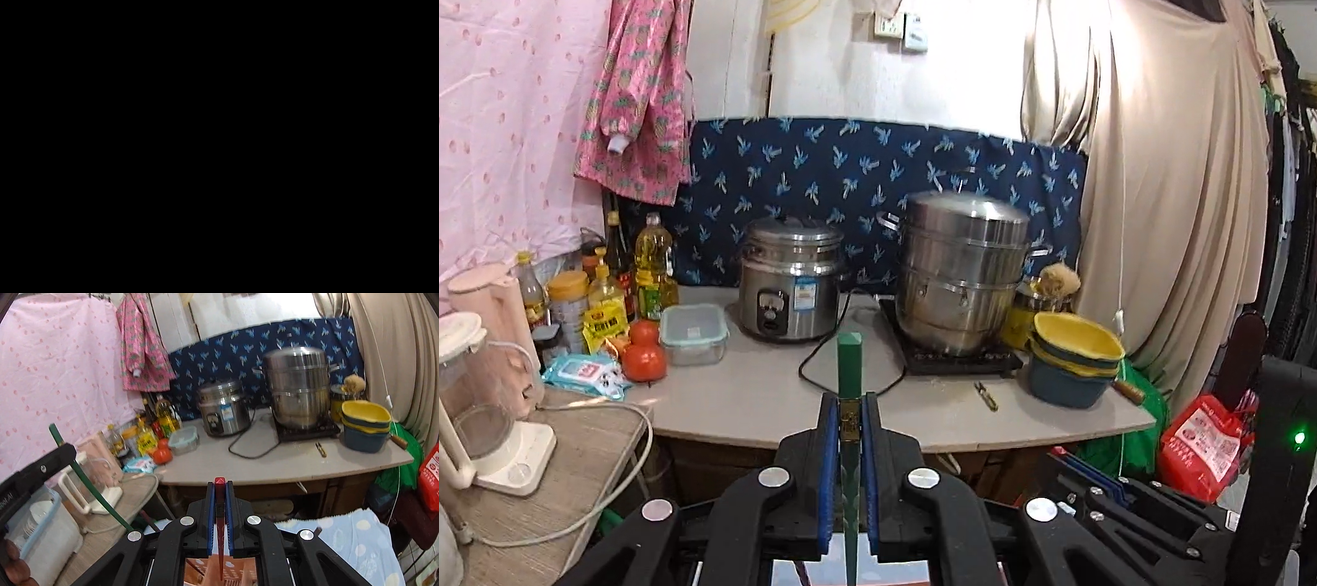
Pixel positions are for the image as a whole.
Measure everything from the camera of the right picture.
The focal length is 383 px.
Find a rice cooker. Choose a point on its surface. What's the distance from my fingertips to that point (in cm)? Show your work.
Where the fingertips would meet: at (848, 403), depth ≈ 13.1 cm
Rice cooker: at (789, 294), depth ≈ 80.4 cm
Ahead = object depth - fingertip depth = 80.4 - 13.1 = 67.3 cm
Right of the fingertips ≈ -12.6 cm
Down from the fingertips ≈ -5.5 cm
Total distance = sqrt(ahead^2 + right^2 + down^2) = sqrt(67.3^2 + (-12.6)^2 + (-5.5)^2) = 68.7 cm
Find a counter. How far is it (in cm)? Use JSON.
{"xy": [910, 409], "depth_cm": 68.9}
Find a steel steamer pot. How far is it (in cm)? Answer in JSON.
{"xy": [963, 267], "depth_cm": 71.4}
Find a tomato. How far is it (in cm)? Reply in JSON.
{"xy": [644, 359], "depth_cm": 65.3}
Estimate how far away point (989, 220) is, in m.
0.671
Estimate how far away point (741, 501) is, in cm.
6.9
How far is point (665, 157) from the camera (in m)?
0.862
